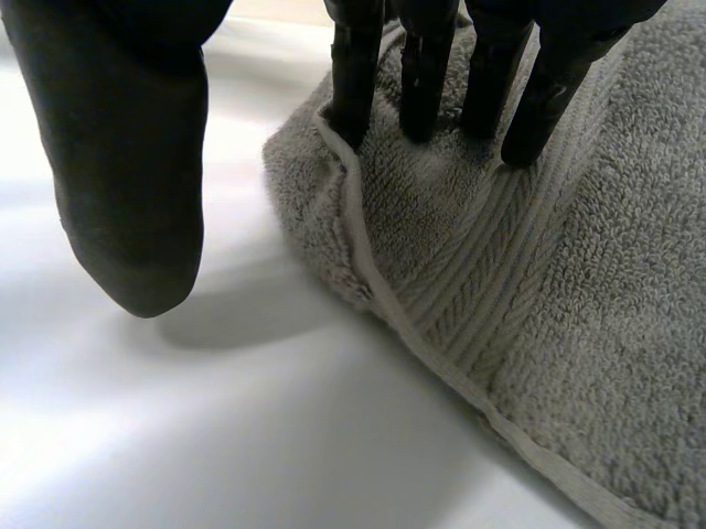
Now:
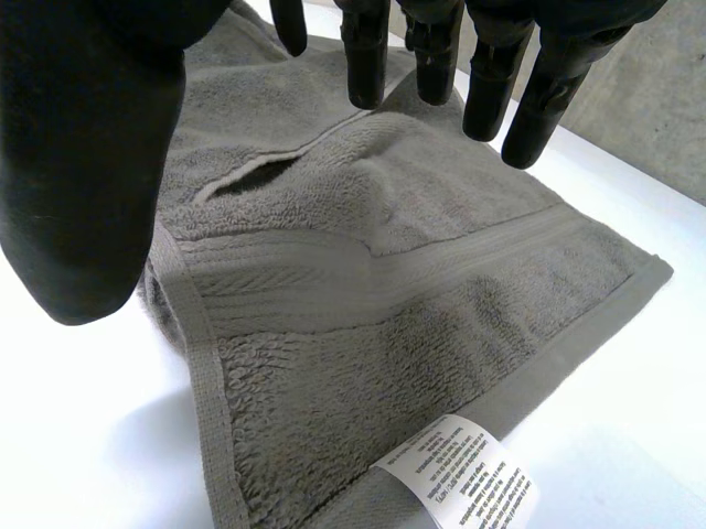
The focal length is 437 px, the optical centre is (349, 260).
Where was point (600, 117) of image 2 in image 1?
out of view
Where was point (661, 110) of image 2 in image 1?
out of view
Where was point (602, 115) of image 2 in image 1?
out of view
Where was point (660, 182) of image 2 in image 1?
out of view
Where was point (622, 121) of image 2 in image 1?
out of view
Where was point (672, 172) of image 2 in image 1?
out of view
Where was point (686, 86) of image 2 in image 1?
out of view
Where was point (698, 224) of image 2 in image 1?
out of view
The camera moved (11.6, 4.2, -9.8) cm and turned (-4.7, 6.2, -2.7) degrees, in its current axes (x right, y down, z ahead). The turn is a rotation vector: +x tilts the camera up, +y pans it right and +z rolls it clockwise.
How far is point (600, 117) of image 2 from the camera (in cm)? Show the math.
Match in image 1: out of view, so can't triangulate
Depth ≈ 66.1 cm
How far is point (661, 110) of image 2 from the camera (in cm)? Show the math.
Match in image 1: out of view, so can't triangulate
Depth ≈ 60.4 cm
